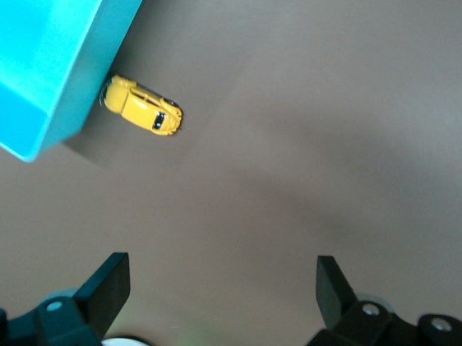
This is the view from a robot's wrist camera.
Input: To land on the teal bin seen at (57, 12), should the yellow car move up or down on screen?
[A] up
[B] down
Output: A
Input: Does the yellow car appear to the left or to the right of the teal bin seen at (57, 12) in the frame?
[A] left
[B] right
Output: B
